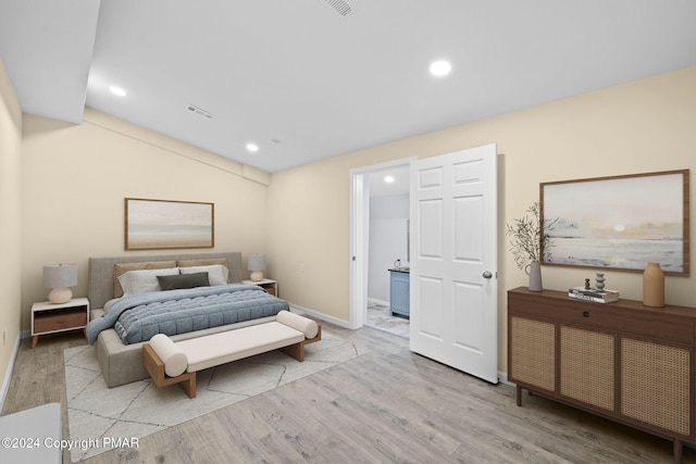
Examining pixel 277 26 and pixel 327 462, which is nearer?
pixel 327 462

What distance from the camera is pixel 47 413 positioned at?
5.49 feet

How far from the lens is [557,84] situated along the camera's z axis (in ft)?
8.10

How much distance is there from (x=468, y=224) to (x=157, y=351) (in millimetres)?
2964

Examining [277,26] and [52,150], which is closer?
[277,26]

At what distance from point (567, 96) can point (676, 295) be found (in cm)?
163

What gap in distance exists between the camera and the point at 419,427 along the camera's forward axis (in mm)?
2260

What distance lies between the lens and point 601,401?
7.04ft

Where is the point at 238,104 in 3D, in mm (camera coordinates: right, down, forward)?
(-1225, -1426, 3613)

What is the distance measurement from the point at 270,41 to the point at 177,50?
0.90 meters

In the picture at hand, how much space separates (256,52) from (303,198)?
2.80m

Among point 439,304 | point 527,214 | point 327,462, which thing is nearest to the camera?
point 327,462

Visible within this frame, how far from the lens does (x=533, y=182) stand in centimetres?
279

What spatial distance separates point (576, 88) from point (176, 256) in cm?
538

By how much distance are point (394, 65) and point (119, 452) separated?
10.7 ft

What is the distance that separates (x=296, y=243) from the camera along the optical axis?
217 inches

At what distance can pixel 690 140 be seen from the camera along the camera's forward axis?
6.92 feet

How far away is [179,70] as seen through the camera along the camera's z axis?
10.0 feet

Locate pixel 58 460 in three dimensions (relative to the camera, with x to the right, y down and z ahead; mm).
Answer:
(-1184, 933, 1317)

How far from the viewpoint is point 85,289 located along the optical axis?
4.40 meters

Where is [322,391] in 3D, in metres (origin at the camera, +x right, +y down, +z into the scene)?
(-0.22, 1.37, 2.76)

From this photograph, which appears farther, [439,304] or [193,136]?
[193,136]

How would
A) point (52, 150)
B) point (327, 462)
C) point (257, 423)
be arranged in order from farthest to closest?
point (52, 150) > point (257, 423) > point (327, 462)
